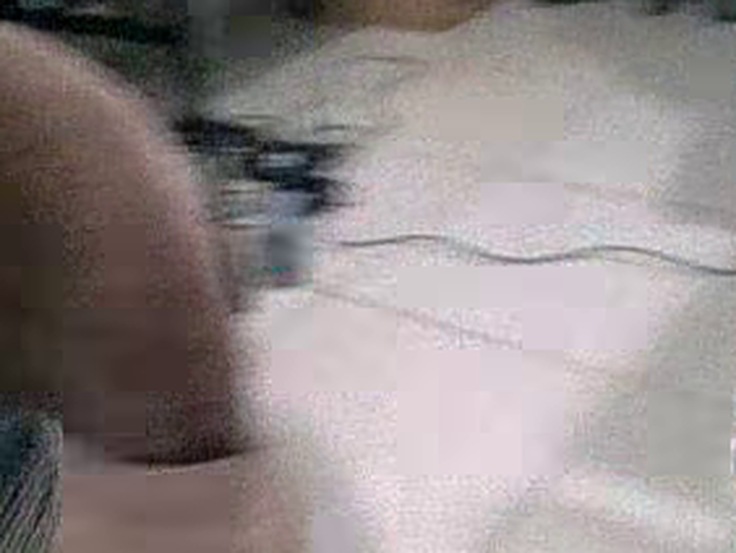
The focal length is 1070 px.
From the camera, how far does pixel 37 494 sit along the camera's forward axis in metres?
0.09

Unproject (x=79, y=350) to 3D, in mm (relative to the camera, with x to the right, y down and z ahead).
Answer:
(-227, 58, 822)

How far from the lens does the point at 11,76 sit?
0.87m

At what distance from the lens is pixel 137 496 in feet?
2.64

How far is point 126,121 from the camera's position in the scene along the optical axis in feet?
2.78

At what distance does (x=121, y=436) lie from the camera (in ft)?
2.75

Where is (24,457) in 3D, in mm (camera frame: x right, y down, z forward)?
(-29, 15, 88)

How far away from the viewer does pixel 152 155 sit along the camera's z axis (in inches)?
32.61

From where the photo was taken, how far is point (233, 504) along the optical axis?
80.8 cm

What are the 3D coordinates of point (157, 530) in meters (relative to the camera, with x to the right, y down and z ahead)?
(-0.156, 0.187, 0.768)

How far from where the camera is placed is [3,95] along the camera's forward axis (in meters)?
0.86

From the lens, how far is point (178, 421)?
2.713ft
